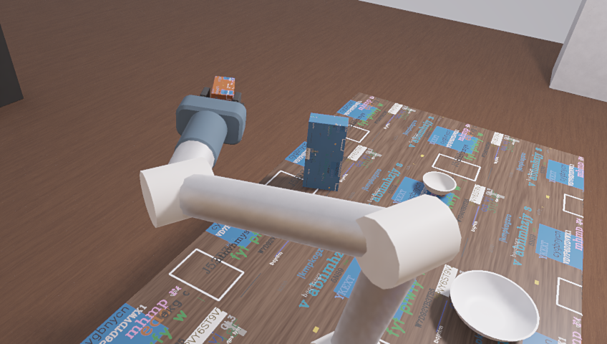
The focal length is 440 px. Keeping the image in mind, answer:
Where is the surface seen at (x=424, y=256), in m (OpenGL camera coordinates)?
(0.098, -0.068, -0.356)

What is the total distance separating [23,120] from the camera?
7.797ft

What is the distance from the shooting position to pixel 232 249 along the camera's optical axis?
0.891 m

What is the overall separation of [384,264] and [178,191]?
9.00 inches

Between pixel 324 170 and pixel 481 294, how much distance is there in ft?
1.393

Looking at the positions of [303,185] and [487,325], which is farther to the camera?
[303,185]

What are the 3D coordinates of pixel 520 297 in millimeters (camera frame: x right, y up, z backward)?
(396, -229, -809)

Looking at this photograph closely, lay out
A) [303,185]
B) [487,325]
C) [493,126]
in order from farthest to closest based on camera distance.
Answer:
[493,126] → [303,185] → [487,325]

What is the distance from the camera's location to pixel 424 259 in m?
0.357

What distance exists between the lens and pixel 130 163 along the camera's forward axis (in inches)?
83.80

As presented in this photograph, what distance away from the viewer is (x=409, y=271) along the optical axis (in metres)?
0.352

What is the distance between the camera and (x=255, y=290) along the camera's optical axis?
2.663 ft

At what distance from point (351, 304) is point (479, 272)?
0.487 meters

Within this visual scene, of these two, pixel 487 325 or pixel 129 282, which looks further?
pixel 129 282

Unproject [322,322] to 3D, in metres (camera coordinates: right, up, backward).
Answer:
(0.033, -0.261, -0.766)

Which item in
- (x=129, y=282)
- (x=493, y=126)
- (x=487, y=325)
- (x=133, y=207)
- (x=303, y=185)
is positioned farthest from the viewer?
(x=493, y=126)

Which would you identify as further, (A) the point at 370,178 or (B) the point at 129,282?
(B) the point at 129,282

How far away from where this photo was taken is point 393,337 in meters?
0.753

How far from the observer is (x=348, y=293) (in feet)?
2.700

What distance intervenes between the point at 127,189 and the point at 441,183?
1.416m

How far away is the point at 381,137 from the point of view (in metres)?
1.304

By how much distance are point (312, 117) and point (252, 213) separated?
59.5 cm

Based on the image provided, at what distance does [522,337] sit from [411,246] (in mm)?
524
